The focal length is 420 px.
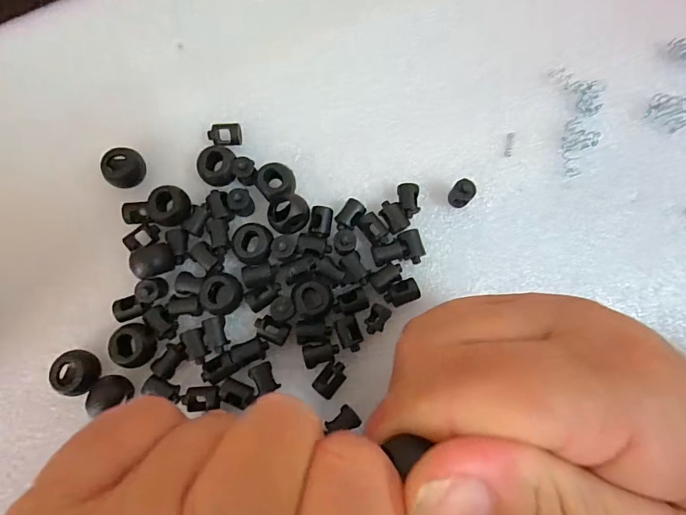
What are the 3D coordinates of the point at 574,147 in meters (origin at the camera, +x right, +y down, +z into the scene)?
(0.107, -0.051, 0.195)

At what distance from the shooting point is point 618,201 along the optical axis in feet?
0.641

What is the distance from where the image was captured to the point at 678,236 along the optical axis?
19.0cm

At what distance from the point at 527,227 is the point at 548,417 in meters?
0.123

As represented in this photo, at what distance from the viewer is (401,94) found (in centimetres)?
20.4

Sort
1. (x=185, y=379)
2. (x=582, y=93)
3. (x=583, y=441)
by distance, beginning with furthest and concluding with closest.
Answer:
(x=582, y=93) → (x=185, y=379) → (x=583, y=441)

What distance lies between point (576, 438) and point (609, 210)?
0.469 ft

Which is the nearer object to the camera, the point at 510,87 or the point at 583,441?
the point at 583,441

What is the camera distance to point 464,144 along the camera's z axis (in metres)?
0.200

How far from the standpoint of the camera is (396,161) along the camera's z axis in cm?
19.8

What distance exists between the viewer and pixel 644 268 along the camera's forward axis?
190 mm

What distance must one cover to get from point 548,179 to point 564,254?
0.116 feet

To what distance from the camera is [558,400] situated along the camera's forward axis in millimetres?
88

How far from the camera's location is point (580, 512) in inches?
3.37

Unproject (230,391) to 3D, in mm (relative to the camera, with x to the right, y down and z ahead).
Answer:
(-45, 54, 171)

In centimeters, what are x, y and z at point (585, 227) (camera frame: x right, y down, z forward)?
(11.0, -1.4, 19.2)

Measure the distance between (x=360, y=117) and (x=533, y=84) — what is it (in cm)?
8.5

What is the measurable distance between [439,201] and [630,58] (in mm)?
121

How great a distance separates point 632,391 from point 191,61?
0.723 feet

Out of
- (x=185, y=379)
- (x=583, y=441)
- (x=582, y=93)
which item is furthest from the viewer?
(x=582, y=93)

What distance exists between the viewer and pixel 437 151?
199 millimetres

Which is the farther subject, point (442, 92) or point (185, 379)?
point (442, 92)

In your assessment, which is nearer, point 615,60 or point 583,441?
point 583,441
